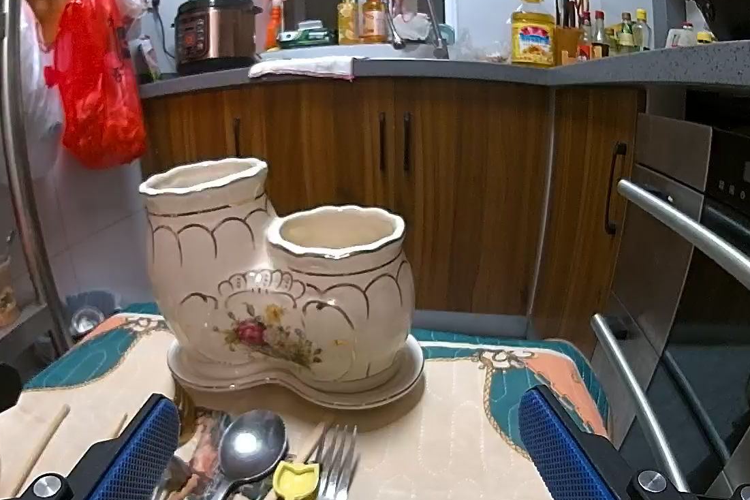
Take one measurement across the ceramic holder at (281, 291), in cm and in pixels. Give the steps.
True size ~ 15.8 cm
Opposite edges: (154, 294), (412, 275)
Apparent size = sqrt((412 - 154)**2 + (294 - 275)**2) = 259 px
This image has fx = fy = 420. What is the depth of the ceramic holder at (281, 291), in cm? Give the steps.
Distance = focal length * true size / apparent size = 420 * 15.8 / 259 = 25.6 cm
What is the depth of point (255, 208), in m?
0.242
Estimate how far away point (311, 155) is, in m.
1.084
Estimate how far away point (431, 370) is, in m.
0.303
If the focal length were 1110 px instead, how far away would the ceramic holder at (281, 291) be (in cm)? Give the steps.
Distance = focal length * true size / apparent size = 1110 * 15.8 / 259 = 67.7 cm
